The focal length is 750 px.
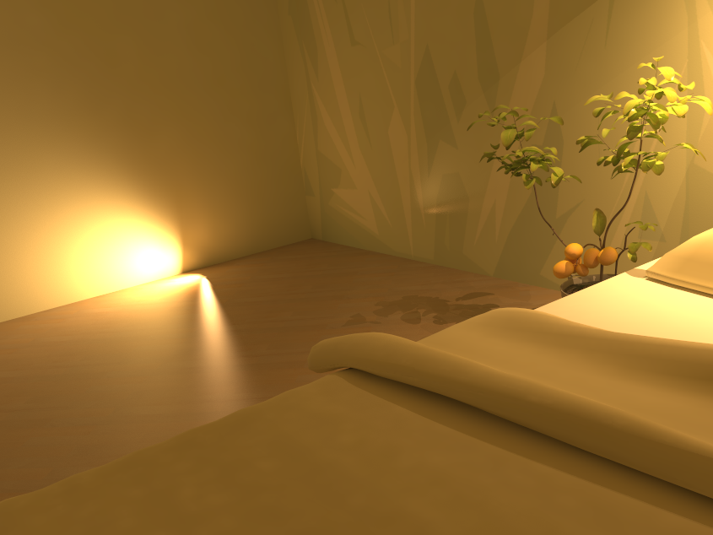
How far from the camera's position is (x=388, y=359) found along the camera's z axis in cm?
144

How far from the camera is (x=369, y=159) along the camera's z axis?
4066mm

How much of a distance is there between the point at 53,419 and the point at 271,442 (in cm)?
156

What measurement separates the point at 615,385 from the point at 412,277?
2339 millimetres

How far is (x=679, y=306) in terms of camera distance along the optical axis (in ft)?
5.79

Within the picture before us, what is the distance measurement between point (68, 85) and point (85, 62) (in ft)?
0.48

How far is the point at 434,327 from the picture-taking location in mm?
2940

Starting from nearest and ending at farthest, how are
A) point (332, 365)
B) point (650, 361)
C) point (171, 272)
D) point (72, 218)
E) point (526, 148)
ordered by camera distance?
point (650, 361), point (332, 365), point (526, 148), point (72, 218), point (171, 272)

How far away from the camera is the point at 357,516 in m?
1.04

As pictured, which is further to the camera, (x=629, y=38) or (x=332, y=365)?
(x=629, y=38)

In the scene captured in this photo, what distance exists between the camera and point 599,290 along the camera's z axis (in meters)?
1.95

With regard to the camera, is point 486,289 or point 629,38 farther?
point 486,289

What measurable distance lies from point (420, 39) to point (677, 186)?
1.44 metres

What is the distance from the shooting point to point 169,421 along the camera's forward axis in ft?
7.95

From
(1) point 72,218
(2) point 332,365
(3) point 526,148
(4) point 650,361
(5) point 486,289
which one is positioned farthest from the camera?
(1) point 72,218

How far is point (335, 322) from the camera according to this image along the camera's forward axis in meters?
3.15

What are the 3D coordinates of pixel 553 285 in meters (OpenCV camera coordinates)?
(0.85, 0.08, 3.20)

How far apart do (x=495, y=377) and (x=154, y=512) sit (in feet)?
1.91

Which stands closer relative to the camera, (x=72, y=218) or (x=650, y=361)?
(x=650, y=361)

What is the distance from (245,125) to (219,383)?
2.16 metres

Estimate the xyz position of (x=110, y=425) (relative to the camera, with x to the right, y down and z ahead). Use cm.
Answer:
(-80, 51, 245)

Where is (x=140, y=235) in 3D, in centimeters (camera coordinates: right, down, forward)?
(-119, -17, 415)

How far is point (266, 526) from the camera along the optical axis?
1.05 metres
